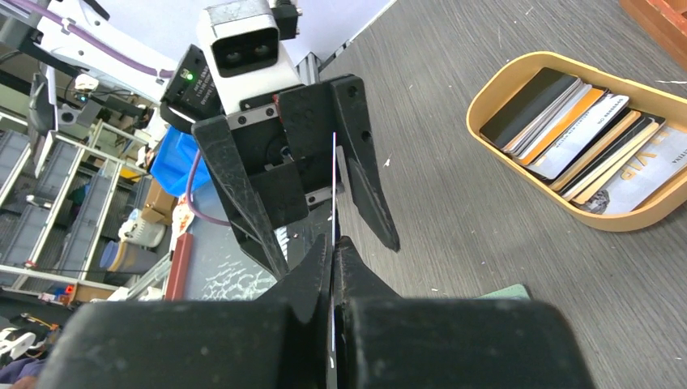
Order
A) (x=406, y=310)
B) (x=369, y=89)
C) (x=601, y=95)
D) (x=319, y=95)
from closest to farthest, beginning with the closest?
(x=406, y=310) → (x=319, y=95) → (x=601, y=95) → (x=369, y=89)

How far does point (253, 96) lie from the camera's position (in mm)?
237

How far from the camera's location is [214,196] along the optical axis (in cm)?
85.5

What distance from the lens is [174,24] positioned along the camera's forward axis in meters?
0.691

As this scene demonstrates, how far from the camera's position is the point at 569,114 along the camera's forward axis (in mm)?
303

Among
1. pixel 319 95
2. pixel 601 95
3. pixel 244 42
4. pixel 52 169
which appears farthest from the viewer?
pixel 52 169

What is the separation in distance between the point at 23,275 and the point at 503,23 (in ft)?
12.882

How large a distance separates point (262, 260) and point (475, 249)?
0.215 m

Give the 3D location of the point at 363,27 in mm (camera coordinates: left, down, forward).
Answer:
(-48, -341, 693)

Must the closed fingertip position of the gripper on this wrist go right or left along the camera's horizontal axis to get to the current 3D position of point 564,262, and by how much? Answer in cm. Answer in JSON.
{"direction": "right", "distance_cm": 19.1}

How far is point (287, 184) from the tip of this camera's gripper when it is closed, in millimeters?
117

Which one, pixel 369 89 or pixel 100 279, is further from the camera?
pixel 100 279

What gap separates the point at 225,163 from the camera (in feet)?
0.723

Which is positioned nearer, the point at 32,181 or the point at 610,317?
the point at 610,317

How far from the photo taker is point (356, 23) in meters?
0.710

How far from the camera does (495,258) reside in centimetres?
33.1

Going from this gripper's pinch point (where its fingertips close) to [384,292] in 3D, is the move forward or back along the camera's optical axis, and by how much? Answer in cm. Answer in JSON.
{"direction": "back", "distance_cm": 6.6}

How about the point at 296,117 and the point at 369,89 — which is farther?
the point at 369,89

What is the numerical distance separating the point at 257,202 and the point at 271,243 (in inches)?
1.10

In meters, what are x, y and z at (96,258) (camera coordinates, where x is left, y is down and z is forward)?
(2.367, 0.578, 3.388)

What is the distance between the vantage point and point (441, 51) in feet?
1.604

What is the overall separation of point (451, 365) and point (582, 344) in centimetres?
30.5

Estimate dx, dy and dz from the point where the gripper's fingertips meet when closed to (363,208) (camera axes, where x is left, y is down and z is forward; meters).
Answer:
(-0.020, -0.011, 0.102)

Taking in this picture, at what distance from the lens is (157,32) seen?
695mm

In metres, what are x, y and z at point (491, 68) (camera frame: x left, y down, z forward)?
(-0.182, -0.156, 0.417)

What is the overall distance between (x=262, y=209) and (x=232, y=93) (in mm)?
82

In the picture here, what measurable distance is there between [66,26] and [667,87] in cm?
54.2
